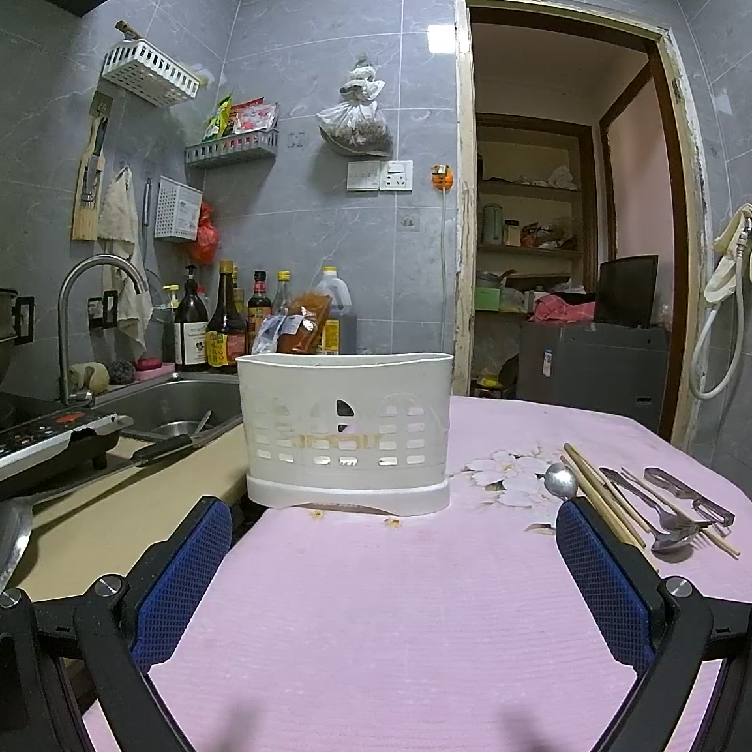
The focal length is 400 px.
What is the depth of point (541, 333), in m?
1.503
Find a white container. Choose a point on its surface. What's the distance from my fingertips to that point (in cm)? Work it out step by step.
Where the fingertips would meet: pixel (388, 492), depth: about 13.1 cm
White container: pixel (338, 432), depth: about 31.6 cm
Ahead = object depth - fingertip depth = 31.6 - 13.1 = 18.5 cm
Right of the fingertips: about -4.0 cm
Down from the fingertips: about 0.0 cm
Total distance = sqrt(ahead^2 + right^2 + down^2) = sqrt(18.5^2 + (-4.0)^2 + 0.0^2) = 18.9 cm
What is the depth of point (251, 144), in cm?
86.6
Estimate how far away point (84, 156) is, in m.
0.541
